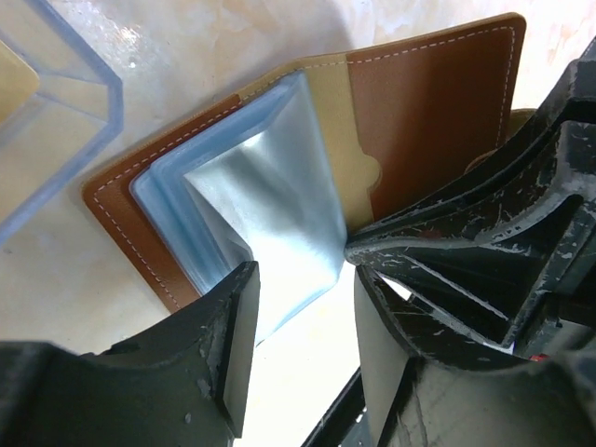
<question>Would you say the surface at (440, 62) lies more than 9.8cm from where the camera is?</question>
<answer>Yes.</answer>
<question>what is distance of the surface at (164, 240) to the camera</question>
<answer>13.2cm.</answer>
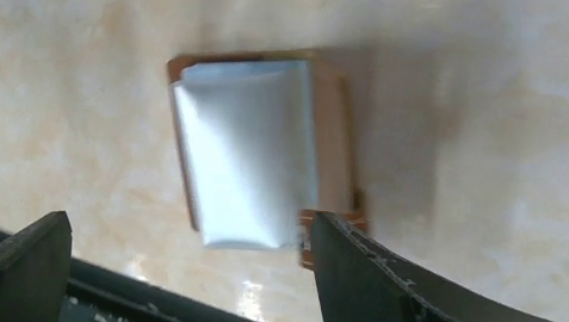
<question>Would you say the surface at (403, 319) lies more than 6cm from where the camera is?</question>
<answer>Yes.</answer>
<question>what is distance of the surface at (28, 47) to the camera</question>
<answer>32.8cm.</answer>
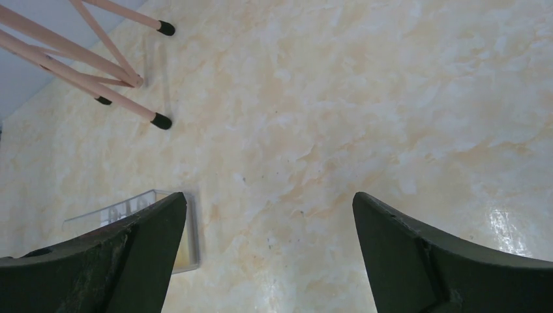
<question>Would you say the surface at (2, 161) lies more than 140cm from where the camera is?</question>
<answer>No.</answer>
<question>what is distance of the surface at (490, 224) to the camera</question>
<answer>21.7cm.</answer>
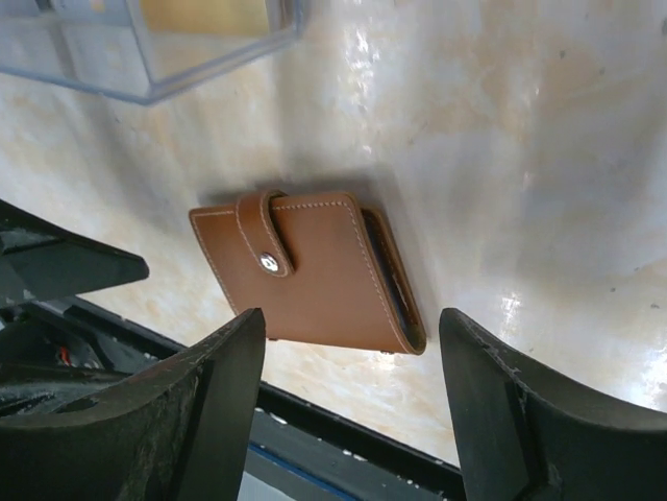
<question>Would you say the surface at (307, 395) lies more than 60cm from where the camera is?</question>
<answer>No.</answer>
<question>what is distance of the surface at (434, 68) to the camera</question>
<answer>13.1cm.</answer>
